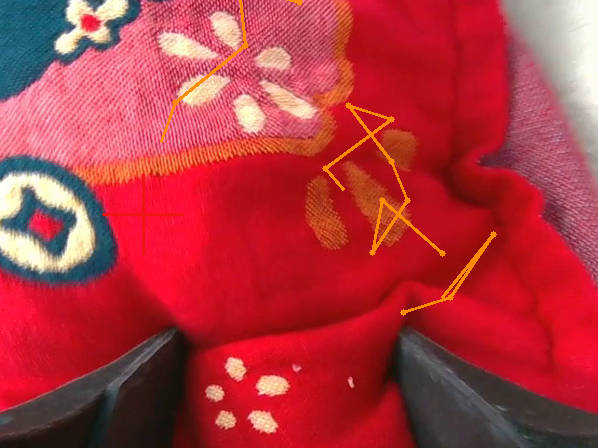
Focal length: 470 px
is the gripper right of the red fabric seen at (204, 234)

yes

